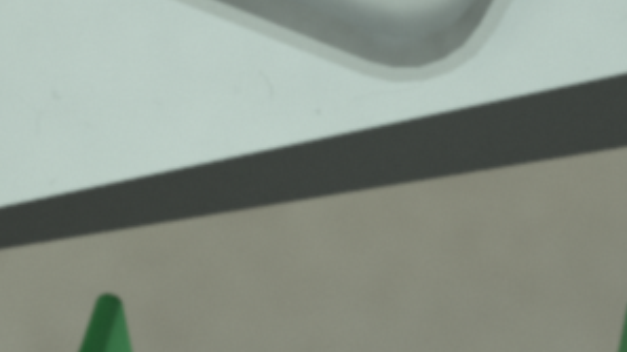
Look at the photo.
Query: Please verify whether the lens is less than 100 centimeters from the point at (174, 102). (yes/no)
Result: yes
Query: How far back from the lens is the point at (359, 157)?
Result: 43.1 centimeters
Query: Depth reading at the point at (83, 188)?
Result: 45.6 centimeters
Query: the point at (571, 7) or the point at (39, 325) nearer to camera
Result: the point at (571, 7)
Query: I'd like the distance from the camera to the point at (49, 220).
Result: 46.9 centimeters
